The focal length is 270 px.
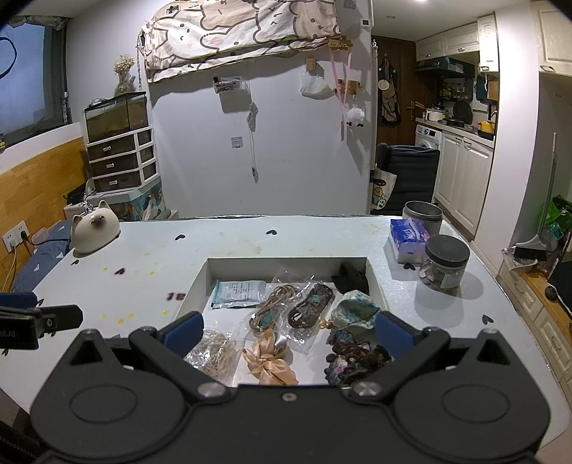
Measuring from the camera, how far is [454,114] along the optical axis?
2294mm

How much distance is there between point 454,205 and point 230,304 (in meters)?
2.442

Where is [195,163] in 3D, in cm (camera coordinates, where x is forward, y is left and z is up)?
(131.1, 51.8, 45.3)

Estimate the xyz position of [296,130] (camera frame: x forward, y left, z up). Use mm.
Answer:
(1202, -22, 571)

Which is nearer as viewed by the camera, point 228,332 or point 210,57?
point 228,332

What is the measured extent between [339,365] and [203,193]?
1.298 meters

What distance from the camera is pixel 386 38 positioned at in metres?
2.354

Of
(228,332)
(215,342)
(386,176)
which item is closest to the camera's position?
(215,342)

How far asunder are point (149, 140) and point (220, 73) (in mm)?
510

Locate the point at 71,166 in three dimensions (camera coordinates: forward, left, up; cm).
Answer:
(112.4, 131.6, 48.8)

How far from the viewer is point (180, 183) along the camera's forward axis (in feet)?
4.495

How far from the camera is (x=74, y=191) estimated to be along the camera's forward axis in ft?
3.777

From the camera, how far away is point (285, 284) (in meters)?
0.515

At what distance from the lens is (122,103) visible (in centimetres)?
94.4

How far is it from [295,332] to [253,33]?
1234 mm

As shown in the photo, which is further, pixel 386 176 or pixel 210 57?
pixel 386 176

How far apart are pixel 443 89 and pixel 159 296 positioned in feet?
12.004

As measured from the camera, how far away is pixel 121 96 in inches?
36.48

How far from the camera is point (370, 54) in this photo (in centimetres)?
96.4

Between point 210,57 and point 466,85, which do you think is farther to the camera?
point 466,85

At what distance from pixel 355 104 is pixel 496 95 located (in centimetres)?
140.4

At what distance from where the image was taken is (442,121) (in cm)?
225.9

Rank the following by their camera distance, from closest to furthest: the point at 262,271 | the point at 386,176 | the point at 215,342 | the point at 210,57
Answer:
the point at 215,342 < the point at 262,271 < the point at 210,57 < the point at 386,176
